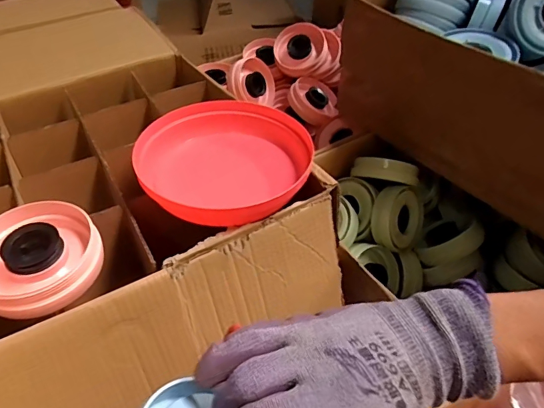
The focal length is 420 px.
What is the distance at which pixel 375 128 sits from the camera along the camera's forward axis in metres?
0.929

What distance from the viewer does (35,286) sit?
43.6cm

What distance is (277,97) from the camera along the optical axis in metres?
1.122

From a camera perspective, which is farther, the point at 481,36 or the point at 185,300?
the point at 481,36

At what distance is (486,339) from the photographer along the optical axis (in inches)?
9.14

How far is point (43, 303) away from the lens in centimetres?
43.7

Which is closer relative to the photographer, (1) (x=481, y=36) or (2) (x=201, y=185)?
(2) (x=201, y=185)

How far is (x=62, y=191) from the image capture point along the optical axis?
1.982ft

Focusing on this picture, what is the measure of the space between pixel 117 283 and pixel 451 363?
50.3cm

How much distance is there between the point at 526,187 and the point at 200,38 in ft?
5.933

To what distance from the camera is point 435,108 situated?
2.462 ft

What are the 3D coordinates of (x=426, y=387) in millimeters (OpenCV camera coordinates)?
(79, 94, 221)

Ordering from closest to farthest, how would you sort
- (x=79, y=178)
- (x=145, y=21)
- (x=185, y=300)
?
1. (x=185, y=300)
2. (x=79, y=178)
3. (x=145, y=21)

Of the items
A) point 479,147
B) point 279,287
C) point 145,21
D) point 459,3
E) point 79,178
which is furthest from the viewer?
point 145,21

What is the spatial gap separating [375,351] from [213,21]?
7.658 feet

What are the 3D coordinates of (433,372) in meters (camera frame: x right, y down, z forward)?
(0.083, 0.087, 0.225)

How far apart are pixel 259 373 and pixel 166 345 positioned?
0.298 meters

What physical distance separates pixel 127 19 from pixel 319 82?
500 mm

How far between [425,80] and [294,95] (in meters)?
0.383

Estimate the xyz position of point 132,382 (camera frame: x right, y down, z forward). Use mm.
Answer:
(-157, 200, 463)

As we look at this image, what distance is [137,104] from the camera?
73.5 cm

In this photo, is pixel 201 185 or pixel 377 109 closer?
pixel 201 185

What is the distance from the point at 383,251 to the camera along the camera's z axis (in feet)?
2.853
